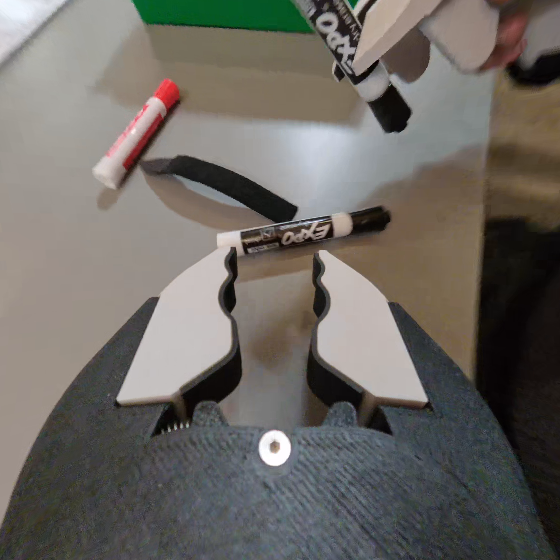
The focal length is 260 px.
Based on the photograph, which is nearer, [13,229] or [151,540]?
[151,540]

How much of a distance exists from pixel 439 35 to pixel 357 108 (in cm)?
12.3

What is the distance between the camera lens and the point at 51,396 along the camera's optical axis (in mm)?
172

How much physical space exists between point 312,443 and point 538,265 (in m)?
0.260

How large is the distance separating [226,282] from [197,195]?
144mm

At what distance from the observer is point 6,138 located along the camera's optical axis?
25.7 cm

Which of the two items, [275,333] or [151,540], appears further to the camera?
[275,333]

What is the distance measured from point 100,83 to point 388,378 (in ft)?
1.264

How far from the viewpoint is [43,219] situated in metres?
0.220

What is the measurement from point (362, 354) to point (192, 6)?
40.2cm

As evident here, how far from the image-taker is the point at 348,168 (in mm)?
214

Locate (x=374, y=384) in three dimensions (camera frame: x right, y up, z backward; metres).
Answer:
(0.024, -0.026, -0.067)

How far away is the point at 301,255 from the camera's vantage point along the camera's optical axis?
0.624 ft

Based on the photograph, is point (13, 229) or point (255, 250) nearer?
point (255, 250)

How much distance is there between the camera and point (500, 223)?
0.249 m

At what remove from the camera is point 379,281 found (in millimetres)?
179

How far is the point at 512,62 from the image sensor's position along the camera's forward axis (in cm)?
16.8

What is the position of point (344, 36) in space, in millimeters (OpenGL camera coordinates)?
(32, 120, -124)

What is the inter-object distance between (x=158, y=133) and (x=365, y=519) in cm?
29.7

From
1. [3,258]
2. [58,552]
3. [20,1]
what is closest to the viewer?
[58,552]

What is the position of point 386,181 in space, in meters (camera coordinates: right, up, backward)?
(0.086, 0.079, -0.206)

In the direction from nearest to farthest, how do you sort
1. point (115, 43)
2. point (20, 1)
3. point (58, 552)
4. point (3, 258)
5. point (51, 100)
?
point (58, 552), point (3, 258), point (51, 100), point (115, 43), point (20, 1)

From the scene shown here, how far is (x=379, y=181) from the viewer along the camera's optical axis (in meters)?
0.207
